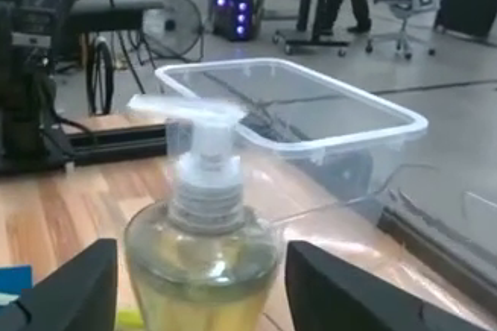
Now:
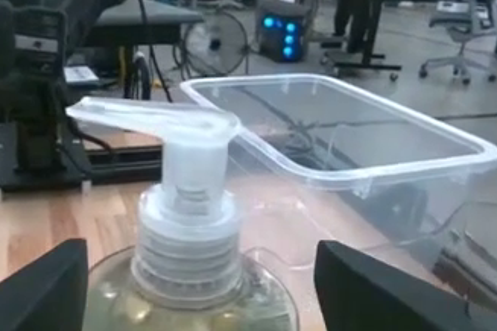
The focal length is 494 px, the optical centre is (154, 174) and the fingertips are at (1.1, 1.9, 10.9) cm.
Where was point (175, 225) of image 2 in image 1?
[202, 178]
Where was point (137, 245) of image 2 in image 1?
[175, 194]
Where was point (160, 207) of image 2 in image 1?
[190, 167]
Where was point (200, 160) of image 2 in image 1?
[216, 135]
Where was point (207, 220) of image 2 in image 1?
[222, 175]
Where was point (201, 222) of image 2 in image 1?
[218, 176]
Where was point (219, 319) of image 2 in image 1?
[229, 241]
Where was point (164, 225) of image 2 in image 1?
[195, 178]
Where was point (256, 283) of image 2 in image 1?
[253, 220]
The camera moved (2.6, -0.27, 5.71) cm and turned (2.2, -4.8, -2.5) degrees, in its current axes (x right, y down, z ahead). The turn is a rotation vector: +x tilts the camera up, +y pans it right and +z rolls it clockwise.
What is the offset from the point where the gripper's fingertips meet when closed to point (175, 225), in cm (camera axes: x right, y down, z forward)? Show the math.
Same point in image 1: (202, 178)
Lens distortion: small
Without the rotation = (202, 178) rotated by (-2.2, 4.8, 2.5) degrees = (244, 200)
Shift in x = 244 - 175 = 69 px
Pixels from centre = 244 - 154 = 90 px
Depth = (focal length * move right - pixels from centre * move ahead) / shift = (494 * 2.6 - 90 * 5.71) / 69 = (1284.4 - 513.9) / 69 = 770.5 / 69 = 11.2 cm
Right of the camera = (x - centre x) * depth / focal length = (175 - 154) * 11.2 / 494 = 0.5 cm
Down from the camera = (y - centre y) * depth / focal length = (225 - 174) * 11.2 / 494 = 1.2 cm
From the fingertips = (right, down, depth) - fingertips = (0.5, 1.2, 11.2) - (1.1, 1.9, 10.9) = (-0.6, -0.7, 0.3) cm
Would the fingertips close on that exact spot? yes
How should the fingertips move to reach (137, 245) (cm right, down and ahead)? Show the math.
Same point in image 1: (175, 194)
Lens distortion: small
Without the rotation = (175, 194) rotated by (-2.2, 4.8, 2.5) degrees = (215, 215)
Shift in x = 215 - 137 = 78 px
Pixels from centre = 215 - 154 = 61 px
Depth = (focal length * move right - pixels from centre * move ahead) / shift = (494 * 2.6 - 61 * 5.71) / 78 = (1284.4 - 348.31) / 78 = 936.09 / 78 = 12.0 cm
Right of the camera = (x - centre x) * depth / focal length = (137 - 154) * 12.0 / 494 = -0.4 cm
Down from the camera = (y - centre y) * depth / focal length = (245 - 174) * 12.0 / 494 = 1.7 cm
From the fingertips = (right, down, depth) - fingertips = (-0.4, 1.7, 12.0) - (1.1, 1.9, 10.9) = (-1.5, -0.2, 1.1) cm
Would the fingertips close on that exact spot? maybe
